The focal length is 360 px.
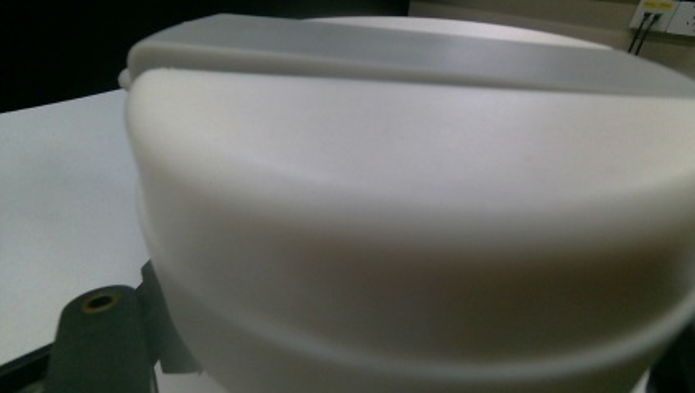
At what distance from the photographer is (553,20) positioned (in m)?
1.134

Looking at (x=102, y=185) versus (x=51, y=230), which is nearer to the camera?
(x=51, y=230)

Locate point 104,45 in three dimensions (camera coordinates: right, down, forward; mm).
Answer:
(-416, -259, 606)

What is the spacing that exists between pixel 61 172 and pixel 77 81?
463 mm

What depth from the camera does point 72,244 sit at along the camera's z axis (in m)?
0.191

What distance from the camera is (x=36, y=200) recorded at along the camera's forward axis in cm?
22.2

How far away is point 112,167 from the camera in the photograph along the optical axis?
0.254m

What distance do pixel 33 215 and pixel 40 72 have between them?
49.5 centimetres

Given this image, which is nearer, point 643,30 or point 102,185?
point 102,185

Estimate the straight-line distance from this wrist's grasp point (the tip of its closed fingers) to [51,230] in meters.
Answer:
0.198

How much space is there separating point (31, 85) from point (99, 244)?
0.545 meters

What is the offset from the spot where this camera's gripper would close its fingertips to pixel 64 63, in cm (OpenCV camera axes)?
(-46.4, -22.2, 45.8)

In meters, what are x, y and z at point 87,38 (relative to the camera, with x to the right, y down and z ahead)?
(-0.429, -0.261, 0.586)

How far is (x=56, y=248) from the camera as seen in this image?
0.620 feet

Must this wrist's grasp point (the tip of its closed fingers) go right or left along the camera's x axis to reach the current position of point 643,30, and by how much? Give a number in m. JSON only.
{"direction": "right", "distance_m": 0.822}

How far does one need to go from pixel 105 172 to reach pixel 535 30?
1.332m

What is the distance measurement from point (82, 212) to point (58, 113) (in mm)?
180

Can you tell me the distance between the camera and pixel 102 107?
34.1 cm

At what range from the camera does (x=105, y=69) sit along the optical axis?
0.620 metres

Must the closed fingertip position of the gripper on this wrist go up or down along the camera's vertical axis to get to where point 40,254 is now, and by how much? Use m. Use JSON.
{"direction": "down", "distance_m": 0.024}

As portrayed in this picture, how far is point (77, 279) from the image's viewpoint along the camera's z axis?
0.172 m

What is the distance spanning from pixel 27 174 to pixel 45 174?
0.039ft

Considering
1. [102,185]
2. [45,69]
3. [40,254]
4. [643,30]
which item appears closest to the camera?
[40,254]

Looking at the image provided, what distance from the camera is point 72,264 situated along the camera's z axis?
180 millimetres

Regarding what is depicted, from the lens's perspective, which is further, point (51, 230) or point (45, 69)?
point (45, 69)

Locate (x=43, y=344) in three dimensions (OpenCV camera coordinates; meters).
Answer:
(-0.124, 0.061, 0.145)

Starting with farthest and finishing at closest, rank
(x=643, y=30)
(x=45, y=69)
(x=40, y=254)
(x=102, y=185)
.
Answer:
(x=643, y=30)
(x=45, y=69)
(x=102, y=185)
(x=40, y=254)
